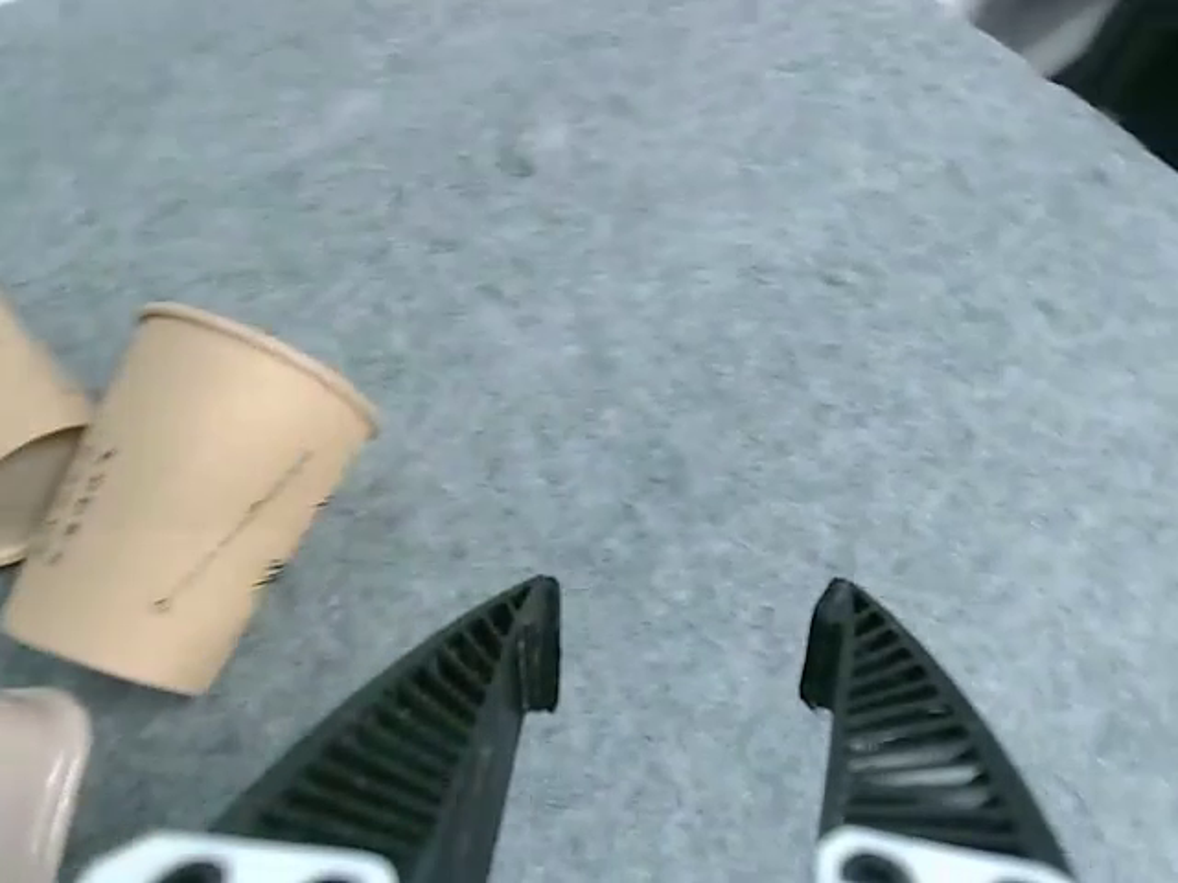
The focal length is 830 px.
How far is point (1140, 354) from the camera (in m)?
0.305
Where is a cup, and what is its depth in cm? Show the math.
Pixel: (186, 495)
Endpoints: (117, 676), (273, 338)
Span in the image = sqrt((273 - 117)^2 + (676 - 338)^2) = 372 px
Actual span ≈ 8.7 cm
Distance from the camera = focal length * actual span / span in the image = 830 * 8.7 / 372 = 19.4 cm
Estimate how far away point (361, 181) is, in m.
0.321
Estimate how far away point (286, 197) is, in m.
0.315
